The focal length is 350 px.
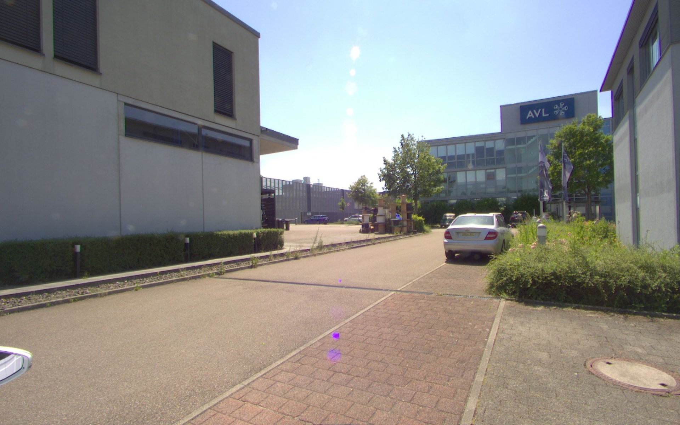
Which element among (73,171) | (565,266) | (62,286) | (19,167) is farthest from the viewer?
(73,171)

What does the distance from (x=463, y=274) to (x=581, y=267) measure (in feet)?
9.87

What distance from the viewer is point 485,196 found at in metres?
45.0

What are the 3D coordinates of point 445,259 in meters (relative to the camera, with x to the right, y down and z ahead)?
(3.47, 1.30, 11.48)

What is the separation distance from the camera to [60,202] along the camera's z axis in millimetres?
8806

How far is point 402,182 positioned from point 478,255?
85.6ft

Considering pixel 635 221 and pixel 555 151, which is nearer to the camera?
pixel 635 221

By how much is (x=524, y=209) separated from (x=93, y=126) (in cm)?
4078

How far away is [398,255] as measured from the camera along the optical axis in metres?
12.9

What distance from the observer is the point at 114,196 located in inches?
391

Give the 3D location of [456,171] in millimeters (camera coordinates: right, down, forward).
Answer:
(15493, -6086, 46440)

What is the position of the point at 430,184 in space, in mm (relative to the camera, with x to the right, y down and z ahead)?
(10298, -3780, 39883)

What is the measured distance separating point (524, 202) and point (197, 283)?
39875 millimetres

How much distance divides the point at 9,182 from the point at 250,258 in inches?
242

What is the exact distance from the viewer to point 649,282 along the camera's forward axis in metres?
5.11

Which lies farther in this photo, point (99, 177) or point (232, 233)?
point (232, 233)

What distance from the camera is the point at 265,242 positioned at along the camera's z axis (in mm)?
13666

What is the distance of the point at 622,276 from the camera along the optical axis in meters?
5.30

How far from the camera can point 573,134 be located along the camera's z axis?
110 feet

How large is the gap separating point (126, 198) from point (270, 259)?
15.3 feet

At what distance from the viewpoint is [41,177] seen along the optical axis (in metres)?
8.49

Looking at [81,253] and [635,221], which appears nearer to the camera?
[81,253]

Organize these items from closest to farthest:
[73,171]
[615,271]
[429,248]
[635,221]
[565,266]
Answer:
1. [615,271]
2. [565,266]
3. [73,171]
4. [429,248]
5. [635,221]
